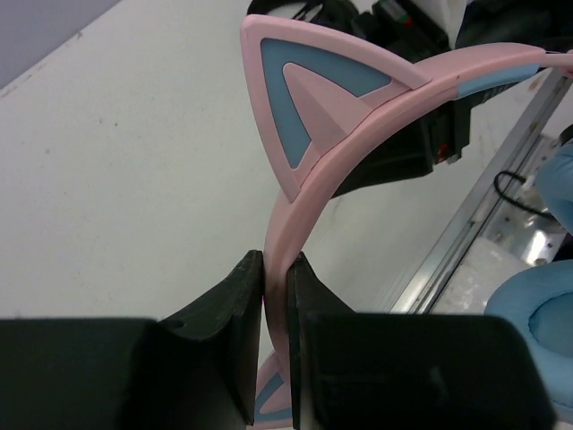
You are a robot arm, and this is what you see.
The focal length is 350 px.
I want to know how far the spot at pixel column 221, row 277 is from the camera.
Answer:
45.3 centimetres
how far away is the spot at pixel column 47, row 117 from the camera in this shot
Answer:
54.6 centimetres
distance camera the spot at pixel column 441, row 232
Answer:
47.2 centimetres
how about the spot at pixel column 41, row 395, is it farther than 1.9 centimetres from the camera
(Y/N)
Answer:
Y
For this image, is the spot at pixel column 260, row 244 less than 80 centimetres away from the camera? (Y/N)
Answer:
Y
